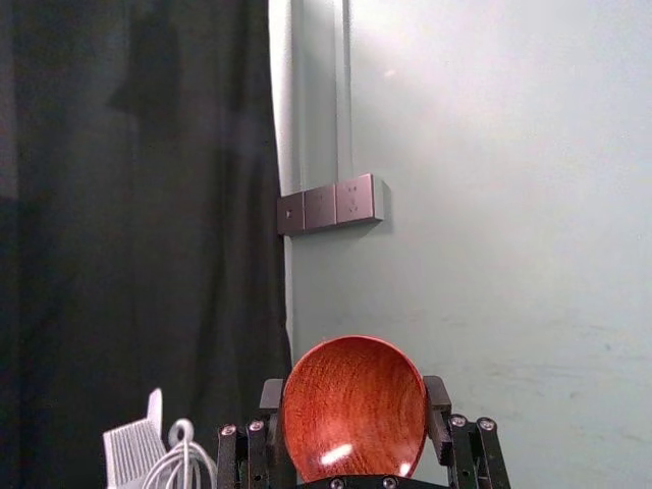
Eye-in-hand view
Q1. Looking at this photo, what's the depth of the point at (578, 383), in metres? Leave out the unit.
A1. 0.564

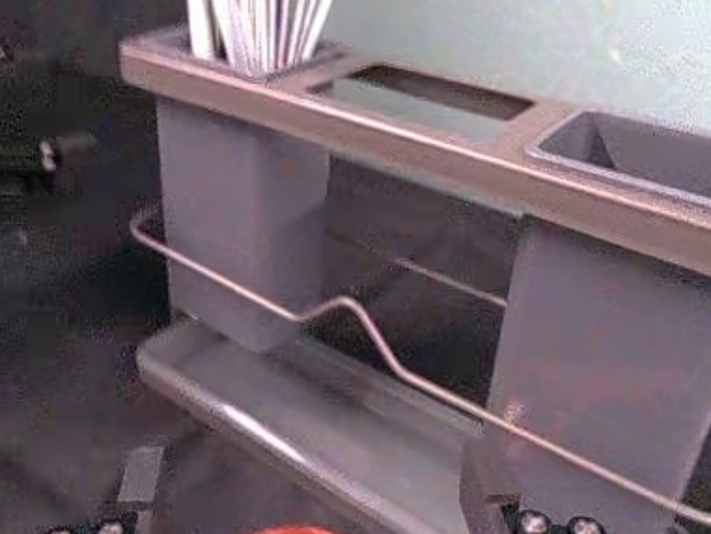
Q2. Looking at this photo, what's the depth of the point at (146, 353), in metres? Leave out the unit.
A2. 0.337

